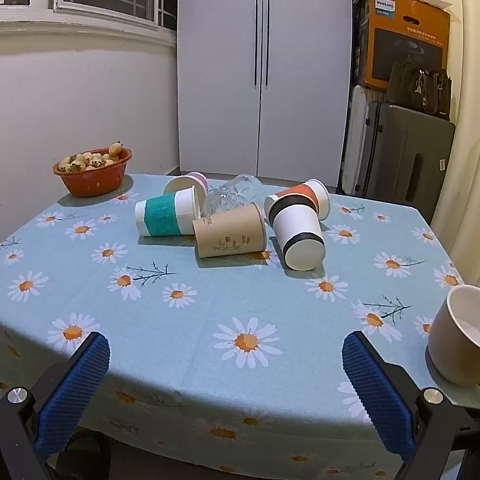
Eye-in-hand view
### If the only one of the brown paper cup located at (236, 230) and the beige mug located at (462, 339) left unmoved is the one nearest the lens, is the brown paper cup left unmoved?
No

### Suppose the brown paper cup and the beige mug swapped spots. In the image, which side of the beige mug would the brown paper cup then be on: left or right?
Right

### If the gripper were lined up over the beige mug but meant to reach the brown paper cup, which way should it shift in the image, left or right?
Left

### If the photo is cropped starting at the lower edge, would the beige mug be removed before the brown paper cup?
Yes

